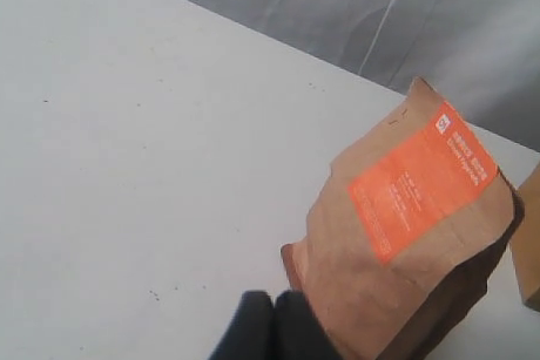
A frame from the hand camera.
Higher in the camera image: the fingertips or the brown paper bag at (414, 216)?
the brown paper bag at (414, 216)
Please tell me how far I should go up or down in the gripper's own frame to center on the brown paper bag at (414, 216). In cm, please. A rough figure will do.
down: 7 centimetres
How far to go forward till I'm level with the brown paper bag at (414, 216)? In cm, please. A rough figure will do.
about 21 centimetres
